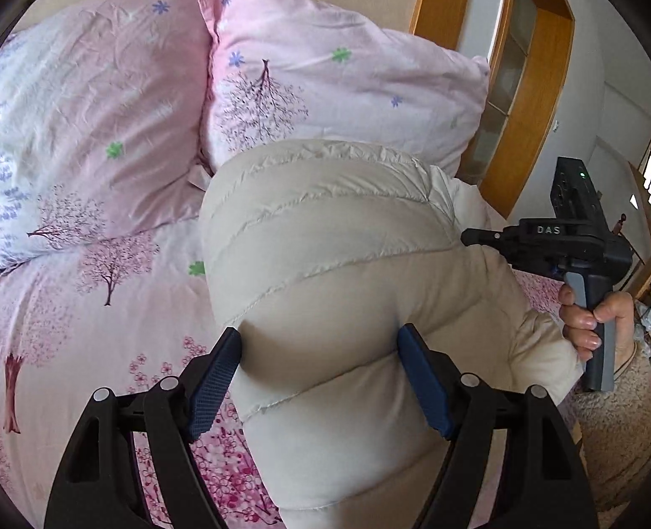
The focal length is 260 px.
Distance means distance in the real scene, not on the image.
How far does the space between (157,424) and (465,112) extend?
21.14 inches

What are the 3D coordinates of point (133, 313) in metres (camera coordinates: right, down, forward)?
(-0.174, 0.044, 0.186)

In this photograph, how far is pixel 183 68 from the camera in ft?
0.709

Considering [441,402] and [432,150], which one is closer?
[441,402]

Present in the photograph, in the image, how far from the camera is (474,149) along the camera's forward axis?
49.69 inches

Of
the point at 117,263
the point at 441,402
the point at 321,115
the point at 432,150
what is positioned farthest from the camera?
the point at 432,150

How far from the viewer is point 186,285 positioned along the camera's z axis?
23.4cm

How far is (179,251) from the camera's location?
0.880 feet

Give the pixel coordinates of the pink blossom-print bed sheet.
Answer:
(91, 347)

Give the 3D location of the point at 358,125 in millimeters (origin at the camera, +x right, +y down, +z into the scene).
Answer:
(46, -194, 325)

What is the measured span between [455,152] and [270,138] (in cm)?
36.0

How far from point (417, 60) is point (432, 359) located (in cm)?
36.9

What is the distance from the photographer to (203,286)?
241 millimetres

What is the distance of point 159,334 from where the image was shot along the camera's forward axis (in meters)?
0.181

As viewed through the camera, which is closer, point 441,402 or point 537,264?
point 441,402

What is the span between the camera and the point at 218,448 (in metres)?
0.128

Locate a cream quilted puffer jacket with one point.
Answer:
(330, 250)

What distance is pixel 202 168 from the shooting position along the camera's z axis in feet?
1.009

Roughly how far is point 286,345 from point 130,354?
159 mm
